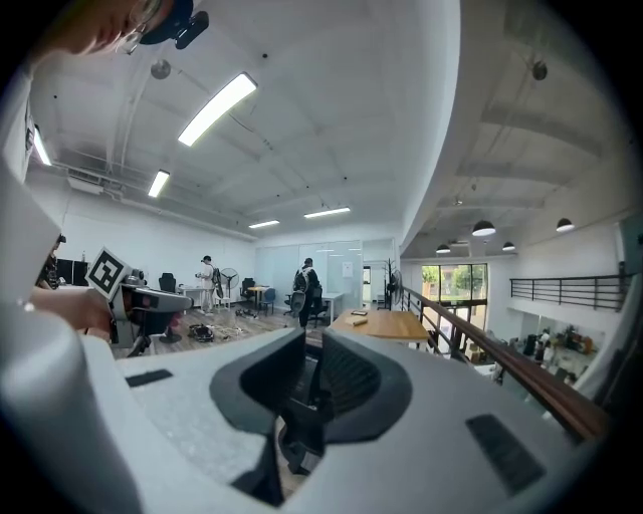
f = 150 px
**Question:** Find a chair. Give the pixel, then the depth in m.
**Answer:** (246, 285), 5.4 m

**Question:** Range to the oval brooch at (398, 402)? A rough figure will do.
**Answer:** I can't tell, because I don't see any oval brooch.

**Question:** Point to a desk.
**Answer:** (387, 324)

